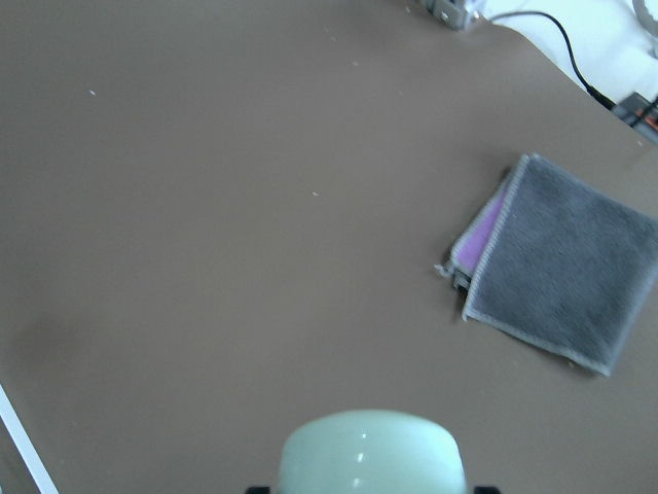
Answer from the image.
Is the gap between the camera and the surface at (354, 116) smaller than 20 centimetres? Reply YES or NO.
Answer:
NO
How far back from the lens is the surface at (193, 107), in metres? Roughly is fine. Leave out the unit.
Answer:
0.42
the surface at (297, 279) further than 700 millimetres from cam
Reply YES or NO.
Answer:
NO
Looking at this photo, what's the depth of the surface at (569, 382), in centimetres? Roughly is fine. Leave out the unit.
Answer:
33
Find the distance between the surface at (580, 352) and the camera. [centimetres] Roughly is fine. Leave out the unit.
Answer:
33
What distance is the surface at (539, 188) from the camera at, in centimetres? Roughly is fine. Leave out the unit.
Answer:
36
